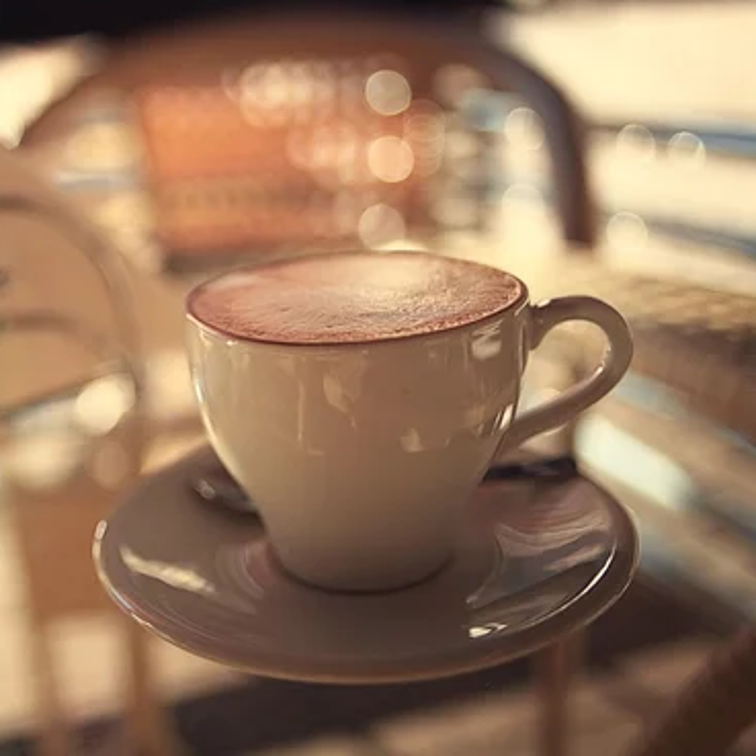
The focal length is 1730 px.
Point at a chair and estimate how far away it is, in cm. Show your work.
Position in the image: (294, 126)
Edges: (23, 138), (576, 121)
Size in the image = √((576 - 23)² + (138 - 121)²) = 553 px
True size ≈ 40.9 cm
Depth = focal length × true size / size in the image = 1730 × 40.9 / 553 = 128.0 cm
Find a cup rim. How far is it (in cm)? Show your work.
Position in the image: (363, 341)
Edges: (183, 312), (527, 296)
Size in the image = √((527 - 183)² + (312 - 296)²) = 344 px
True size ≈ 9.7 cm
Depth = focal length × true size / size in the image = 1730 × 9.7 / 344 = 48.8 cm
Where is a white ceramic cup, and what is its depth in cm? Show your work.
Position in the image: (384, 433)
Edges: (232, 474), (630, 359)
Size in the image = √((630 - 232)² + (474 - 359)²) = 414 px
True size ≈ 11.5 cm
Depth = focal length × true size / size in the image = 1730 × 11.5 / 414 = 48.1 cm
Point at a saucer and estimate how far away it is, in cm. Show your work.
Position in the image: (365, 636)
Edges: (103, 582), (627, 582)
Size in the image = 627 - 103 = 524 px
True size ≈ 14.7 cm
Depth = focal length × true size / size in the image = 1730 × 14.7 / 524 = 48.5 cm
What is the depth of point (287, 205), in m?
1.332
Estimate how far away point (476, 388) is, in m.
0.475
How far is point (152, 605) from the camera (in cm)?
48.4
